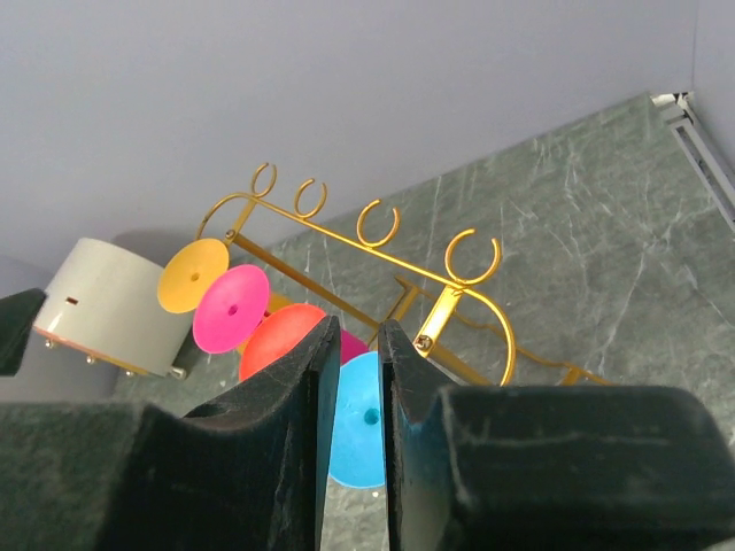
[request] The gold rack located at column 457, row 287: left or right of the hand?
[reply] right
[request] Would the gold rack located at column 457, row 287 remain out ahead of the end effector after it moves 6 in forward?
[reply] no
